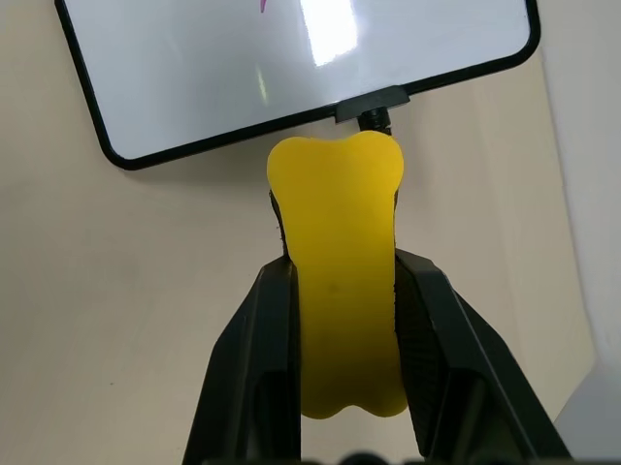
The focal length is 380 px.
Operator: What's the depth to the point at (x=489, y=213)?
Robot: 33.1 cm
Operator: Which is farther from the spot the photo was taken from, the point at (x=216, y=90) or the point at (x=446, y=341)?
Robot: The point at (x=216, y=90)
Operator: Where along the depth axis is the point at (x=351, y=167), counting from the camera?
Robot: 8.9 cm
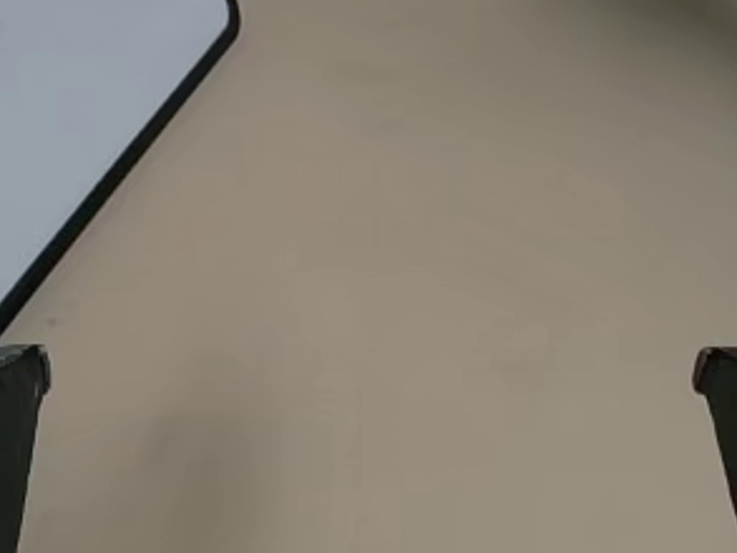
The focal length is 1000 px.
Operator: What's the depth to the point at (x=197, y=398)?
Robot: 21.3 cm
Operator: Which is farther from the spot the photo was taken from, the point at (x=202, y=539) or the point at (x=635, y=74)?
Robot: The point at (x=635, y=74)
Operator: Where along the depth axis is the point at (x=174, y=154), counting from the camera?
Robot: 26.0 cm
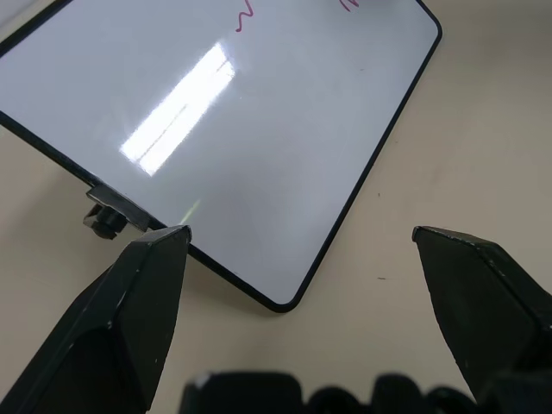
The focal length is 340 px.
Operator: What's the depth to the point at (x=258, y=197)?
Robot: 19.9 cm
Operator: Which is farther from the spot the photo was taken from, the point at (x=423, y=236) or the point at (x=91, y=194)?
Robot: The point at (x=91, y=194)
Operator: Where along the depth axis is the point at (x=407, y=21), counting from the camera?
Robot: 27.3 cm
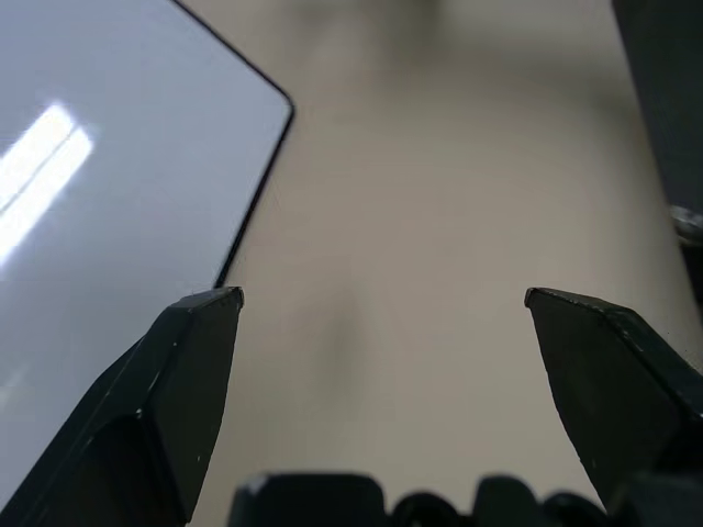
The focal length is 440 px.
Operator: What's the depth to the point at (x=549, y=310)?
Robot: 9.5 cm
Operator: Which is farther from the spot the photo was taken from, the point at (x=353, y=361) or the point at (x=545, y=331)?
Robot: The point at (x=353, y=361)
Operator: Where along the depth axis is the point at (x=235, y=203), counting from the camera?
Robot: 23.4 cm
